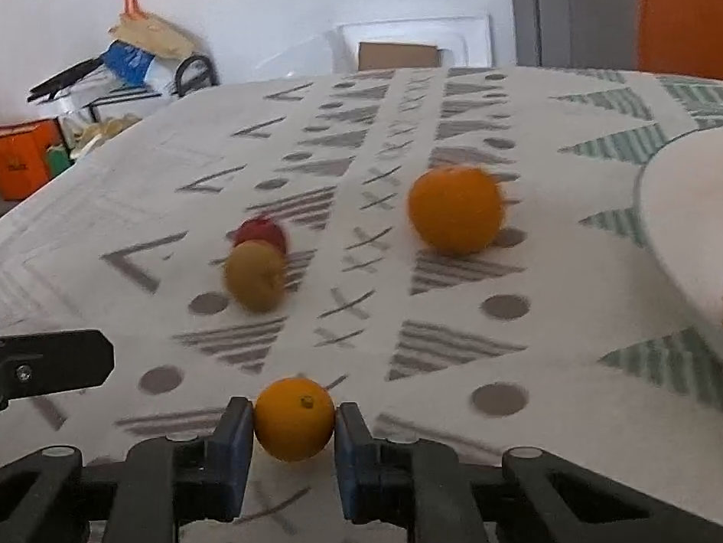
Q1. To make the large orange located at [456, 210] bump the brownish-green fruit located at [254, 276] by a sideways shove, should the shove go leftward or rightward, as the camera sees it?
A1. leftward

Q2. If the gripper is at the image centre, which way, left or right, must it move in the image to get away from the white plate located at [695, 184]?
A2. left

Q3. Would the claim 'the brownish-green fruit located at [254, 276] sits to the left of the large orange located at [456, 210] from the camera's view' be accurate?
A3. yes

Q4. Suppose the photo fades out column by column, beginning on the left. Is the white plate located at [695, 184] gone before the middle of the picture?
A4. no

